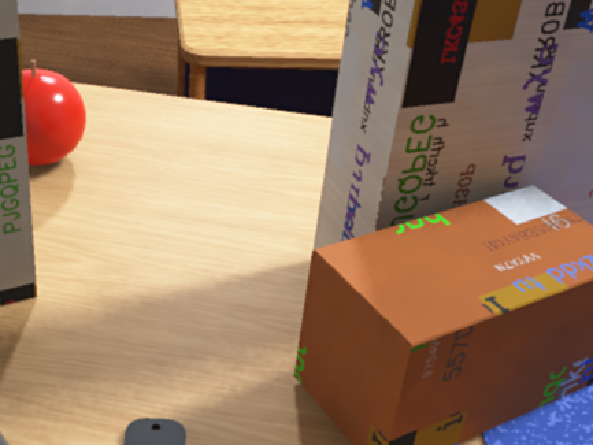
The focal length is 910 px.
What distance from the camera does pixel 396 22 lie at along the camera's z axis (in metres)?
0.40

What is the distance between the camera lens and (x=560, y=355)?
16.50 inches

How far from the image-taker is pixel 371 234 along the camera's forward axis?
1.332 ft

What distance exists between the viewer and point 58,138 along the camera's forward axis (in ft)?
1.78

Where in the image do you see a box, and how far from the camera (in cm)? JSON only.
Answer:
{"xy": [458, 322], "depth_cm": 36.2}

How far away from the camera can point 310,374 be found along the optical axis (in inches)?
16.54

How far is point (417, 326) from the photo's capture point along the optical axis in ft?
1.17

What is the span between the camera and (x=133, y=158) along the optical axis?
58.7cm

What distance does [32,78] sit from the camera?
54.2cm
